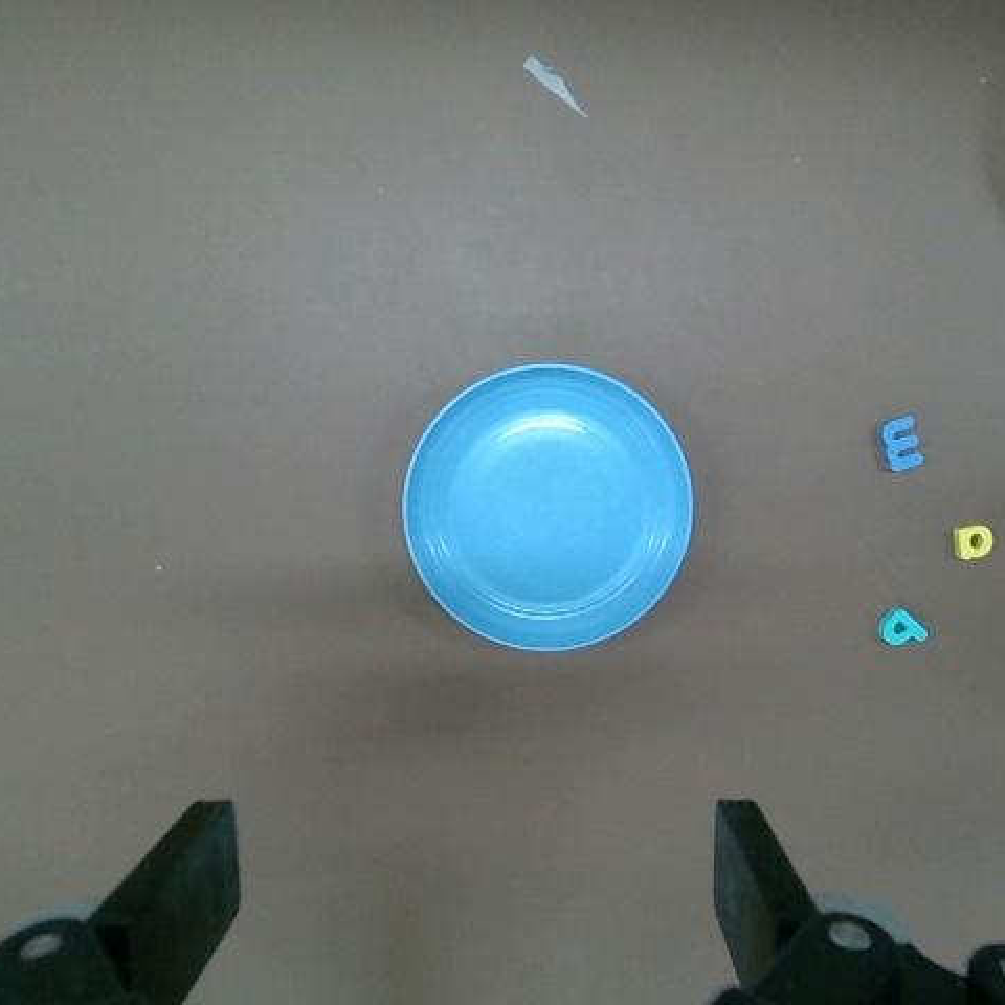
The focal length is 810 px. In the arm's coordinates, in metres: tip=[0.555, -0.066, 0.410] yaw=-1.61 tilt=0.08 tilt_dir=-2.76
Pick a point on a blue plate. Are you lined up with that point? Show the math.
Blue plate: pixel (549, 480)
Going straight down, the gripper lands at: (496, 507)
Offset right in the picture ≈ 0.037 m
Offset up in the picture ≈ 0.017 m
Picture right, in the arm's axes = (cos(yaw), sin(yaw)) = (cos(-1.61), sin(-1.61)) = (-0.039, -0.999)
Picture up, in the arm's axes = (-sin(yaw), cos(yaw)) = (0.999, -0.039)
Move = offset right × picture right + offset up × picture up = 0.037 × (-0.039, -0.999) + 0.017 × (0.999, -0.039) = (0.016, -0.038) m
Goal = tip + move = (0.555, -0.066) + (0.016, -0.038) = (0.571, -0.104) m
Distance to move = √(0.016² + (-0.038)²) = 0.041 m
Lined up (within 0.02 m)? 0.041 ≥ 0.02, so no
